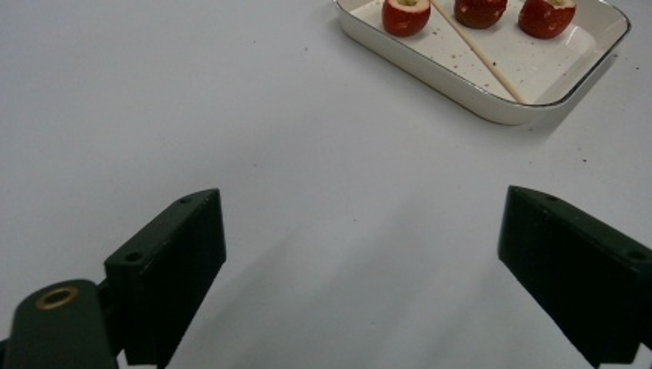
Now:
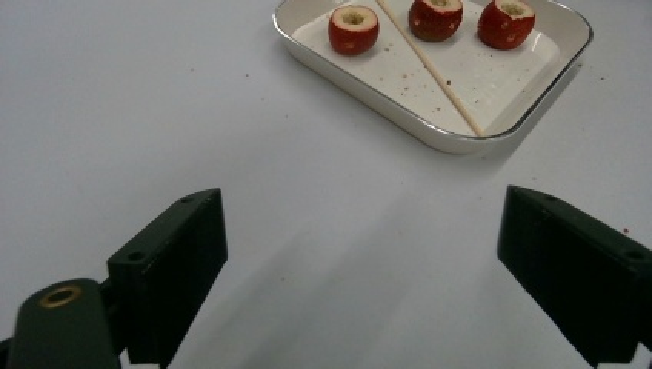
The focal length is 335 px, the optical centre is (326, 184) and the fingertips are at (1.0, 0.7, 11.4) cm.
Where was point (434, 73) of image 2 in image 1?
[480, 55]
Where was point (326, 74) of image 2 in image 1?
[381, 50]
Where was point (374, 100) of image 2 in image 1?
[428, 71]
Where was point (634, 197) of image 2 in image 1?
out of view
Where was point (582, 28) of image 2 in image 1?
[618, 21]
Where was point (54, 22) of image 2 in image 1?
out of view
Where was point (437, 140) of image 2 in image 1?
[491, 109]
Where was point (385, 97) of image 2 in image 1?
[440, 66]
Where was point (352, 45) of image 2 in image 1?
[406, 25]
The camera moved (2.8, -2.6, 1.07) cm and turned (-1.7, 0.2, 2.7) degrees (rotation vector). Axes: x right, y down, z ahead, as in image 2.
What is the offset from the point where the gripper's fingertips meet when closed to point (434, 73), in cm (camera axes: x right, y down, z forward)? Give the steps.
Same point in image 1: (480, 55)
Lens distortion: small
With the camera's turn undone = (480, 55) rotated by (1.7, -0.2, -2.7) degrees = (474, 36)
Parallax in x = 474 - 434 = 40 px
Pixels from centre = 474 - 326 = 148 px
Depth = (focal length * move right - pixels from centre * move ahead) / parallax = (335 * 2.8 - 148 * 1.07) / 40 = (938 - 158.36) / 40 = 779.64 / 40 = 19.5 cm
Right of the camera = (x - centre x) * depth / focal length = (434 - 326) * 19.5 / 335 = 6.3 cm
Down from the camera = (y - centre y) * depth / focal length = (73 - 184) * 19.5 / 335 = -6.5 cm
Offset = (right, down, depth) - fingertips = (6.3, -6.5, 19.5) - (1.0, 0.7, 11.4) = (5.3, -7.2, 8.1) cm
Between the fingers? no
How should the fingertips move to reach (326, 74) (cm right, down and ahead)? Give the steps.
Same point in image 1: (381, 50)
Lens distortion: small
With the camera's turn undone = (381, 50) rotated by (1.7, -0.2, -2.7) degrees = (374, 36)
Parallax in x = 374 - 326 = 48 px
Pixels from centre = 374 - 326 = 48 px
Depth = (focal length * move right - pixels from centre * move ahead) / parallax = (335 * 2.8 - 48 * 1.07) / 48 = (938 - 51.36) / 48 = 886.64 / 48 = 18.5 cm
Right of the camera = (x - centre x) * depth / focal length = (326 - 326) * 18.5 / 335 = 0.0 cm
Down from the camera = (y - centre y) * depth / focal length = (74 - 184) * 18.5 / 335 = -6.1 cm
Offset = (right, down, depth) - fingertips = (0.0, -6.1, 18.5) - (1.0, 0.7, 11.4) = (-1.0, -6.8, 7.1) cm
Between the fingers? no
